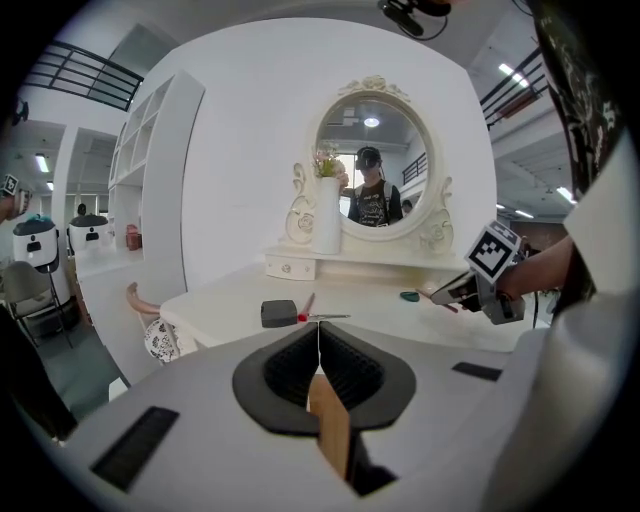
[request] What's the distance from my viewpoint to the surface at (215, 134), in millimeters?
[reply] 593 millimetres
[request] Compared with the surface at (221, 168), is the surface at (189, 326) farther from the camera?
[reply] No
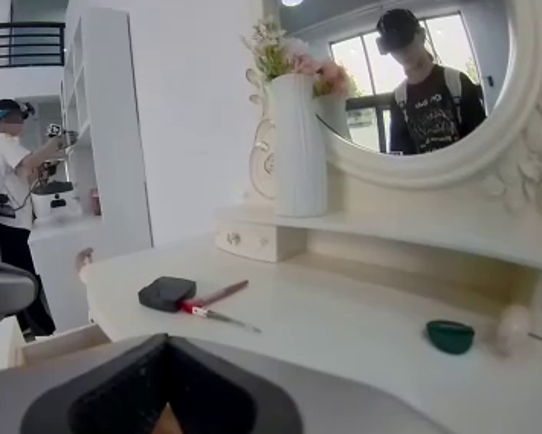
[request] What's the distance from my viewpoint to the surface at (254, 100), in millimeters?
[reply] 531 millimetres
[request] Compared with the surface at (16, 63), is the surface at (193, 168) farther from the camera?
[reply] No
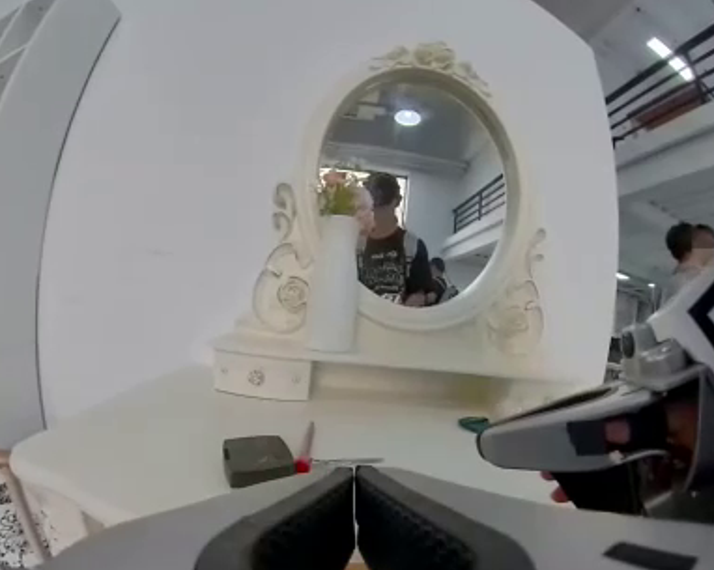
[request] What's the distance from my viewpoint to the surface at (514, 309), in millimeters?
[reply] 609 millimetres
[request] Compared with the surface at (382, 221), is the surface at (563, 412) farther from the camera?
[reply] No
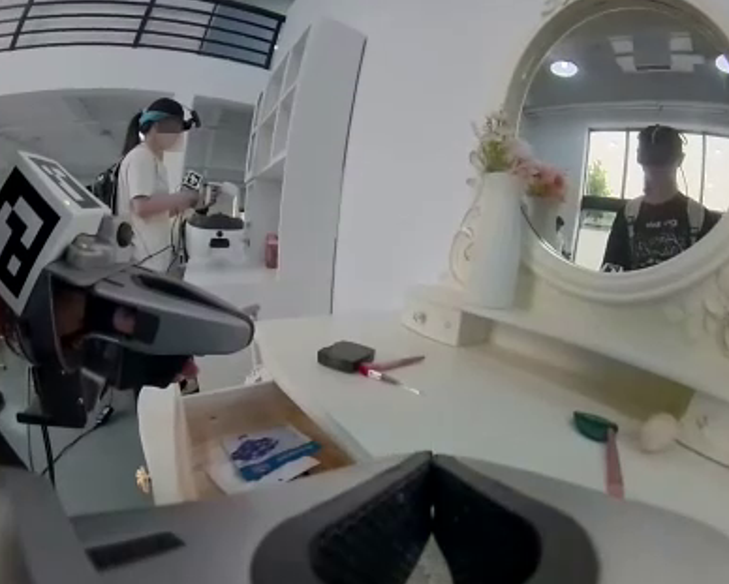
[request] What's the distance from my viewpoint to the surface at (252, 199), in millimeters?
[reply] 1698 millimetres
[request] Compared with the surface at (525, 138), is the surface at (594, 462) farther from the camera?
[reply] No
